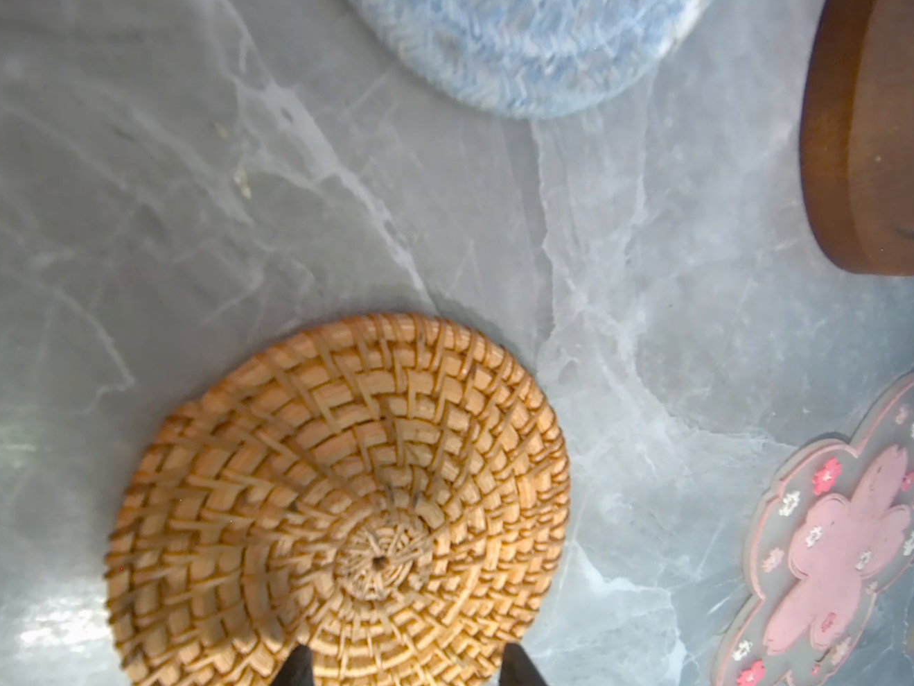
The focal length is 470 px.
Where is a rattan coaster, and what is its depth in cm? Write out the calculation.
Location: (335, 502)
Endpoints: (132, 684), (547, 402)
Size in the image = √((547 − 132)² + (684 − 402)²) = 502 px
Physical size ≈ 10.6 cm
Distance = focal length × physical size ÷ size in the image = 470 × 10.6 ÷ 502 = 9.9 cm
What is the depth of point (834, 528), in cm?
20.4
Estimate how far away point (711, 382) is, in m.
0.144
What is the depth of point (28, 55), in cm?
6.5
